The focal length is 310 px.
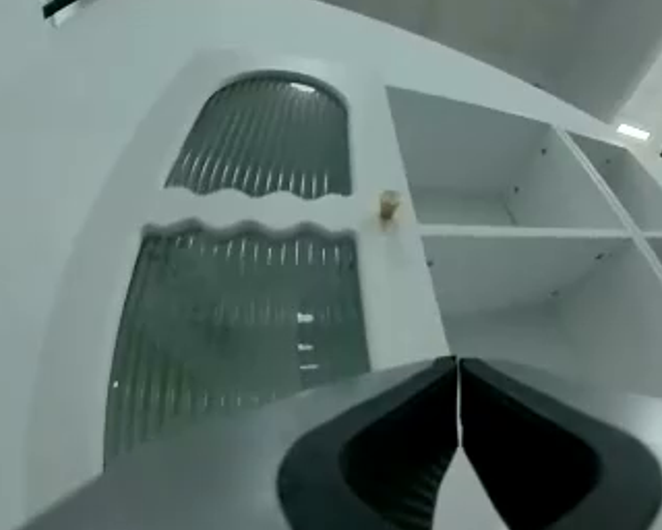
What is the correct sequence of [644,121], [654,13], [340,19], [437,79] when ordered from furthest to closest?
1. [644,121]
2. [654,13]
3. [340,19]
4. [437,79]

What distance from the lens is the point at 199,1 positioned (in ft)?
4.432

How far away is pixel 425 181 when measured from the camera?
66.1 centimetres

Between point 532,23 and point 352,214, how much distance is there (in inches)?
216.18

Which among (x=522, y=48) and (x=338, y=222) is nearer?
(x=338, y=222)

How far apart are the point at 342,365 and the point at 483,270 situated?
0.251 meters

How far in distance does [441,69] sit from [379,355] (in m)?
1.367

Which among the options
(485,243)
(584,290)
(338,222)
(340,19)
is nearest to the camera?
(338,222)

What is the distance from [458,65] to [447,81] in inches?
11.25

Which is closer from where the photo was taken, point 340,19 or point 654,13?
point 340,19

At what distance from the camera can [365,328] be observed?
0.246 metres

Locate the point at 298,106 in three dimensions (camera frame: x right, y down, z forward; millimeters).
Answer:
(-53, -206, 398)

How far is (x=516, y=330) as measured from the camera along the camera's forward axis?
20.20 inches

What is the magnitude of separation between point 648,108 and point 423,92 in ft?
19.631

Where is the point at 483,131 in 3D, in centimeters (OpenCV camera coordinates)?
(29.3, -26.8, 53.5)

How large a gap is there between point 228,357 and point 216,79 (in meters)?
0.371

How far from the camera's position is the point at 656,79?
2.551 meters

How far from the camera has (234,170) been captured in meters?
0.323

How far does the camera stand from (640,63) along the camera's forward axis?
8.144ft

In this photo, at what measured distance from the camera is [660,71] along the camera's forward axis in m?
2.421

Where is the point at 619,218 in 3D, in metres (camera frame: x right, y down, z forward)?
(0.463, -0.059, 0.361)

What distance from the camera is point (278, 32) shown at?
116.4 centimetres

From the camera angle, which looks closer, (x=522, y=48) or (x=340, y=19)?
(x=340, y=19)
